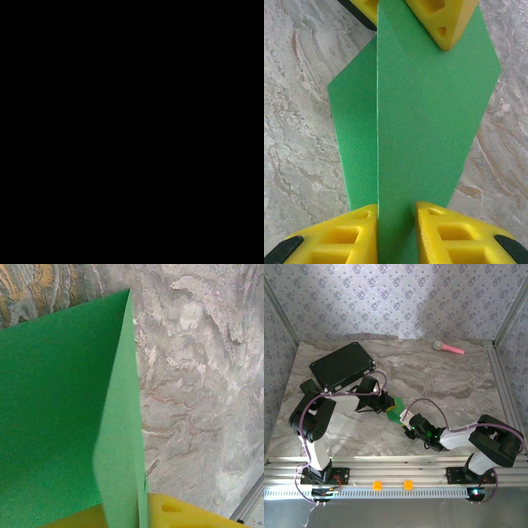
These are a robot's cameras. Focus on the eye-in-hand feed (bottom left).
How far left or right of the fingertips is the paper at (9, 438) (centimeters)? left 3.9
